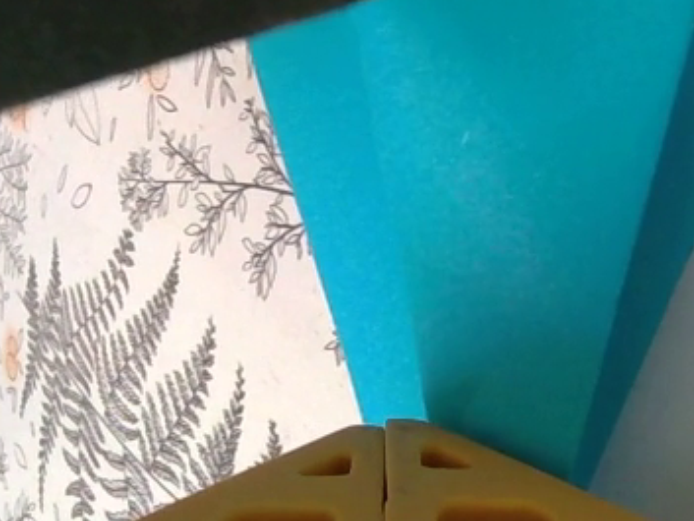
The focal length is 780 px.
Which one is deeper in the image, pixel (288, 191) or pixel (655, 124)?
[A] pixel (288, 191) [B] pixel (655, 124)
[A]
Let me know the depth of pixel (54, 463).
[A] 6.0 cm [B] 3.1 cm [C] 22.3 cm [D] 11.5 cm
[C]
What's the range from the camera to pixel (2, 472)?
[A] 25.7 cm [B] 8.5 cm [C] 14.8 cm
[A]
